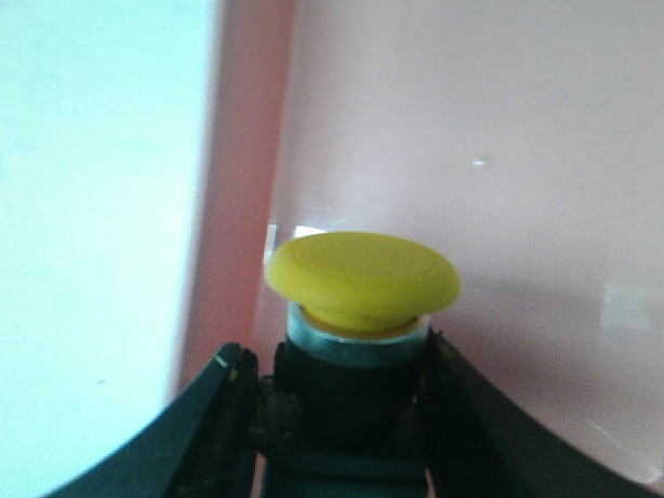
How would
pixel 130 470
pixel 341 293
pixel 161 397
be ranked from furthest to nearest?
pixel 161 397 → pixel 341 293 → pixel 130 470

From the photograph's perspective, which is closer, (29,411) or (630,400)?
(630,400)

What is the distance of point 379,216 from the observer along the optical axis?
0.283 metres

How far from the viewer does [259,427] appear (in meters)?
0.096

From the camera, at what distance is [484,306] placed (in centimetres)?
28.0

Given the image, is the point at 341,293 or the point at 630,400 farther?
the point at 630,400

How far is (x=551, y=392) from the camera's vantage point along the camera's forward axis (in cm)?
27.9

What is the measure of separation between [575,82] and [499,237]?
9.0 cm

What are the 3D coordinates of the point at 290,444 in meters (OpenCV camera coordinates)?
(-0.007, 0.034, 0.094)

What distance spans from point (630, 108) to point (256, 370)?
25.6 centimetres

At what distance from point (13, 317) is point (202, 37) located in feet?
0.623

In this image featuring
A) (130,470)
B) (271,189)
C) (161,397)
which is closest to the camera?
(130,470)

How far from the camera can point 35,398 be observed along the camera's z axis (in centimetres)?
29.8

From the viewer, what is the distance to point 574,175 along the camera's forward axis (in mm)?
278

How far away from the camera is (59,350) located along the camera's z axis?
0.976 ft

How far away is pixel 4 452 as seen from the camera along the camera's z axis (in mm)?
299

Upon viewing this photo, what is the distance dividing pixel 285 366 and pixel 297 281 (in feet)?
0.056

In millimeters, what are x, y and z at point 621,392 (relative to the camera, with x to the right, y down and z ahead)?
(149, 73, 277)

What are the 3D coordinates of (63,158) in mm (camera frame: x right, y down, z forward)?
(-152, -51, 299)

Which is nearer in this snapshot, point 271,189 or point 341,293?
point 341,293

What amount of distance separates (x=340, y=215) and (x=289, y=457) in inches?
7.83

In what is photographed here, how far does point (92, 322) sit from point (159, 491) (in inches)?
10.19

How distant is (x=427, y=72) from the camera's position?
11.10 inches
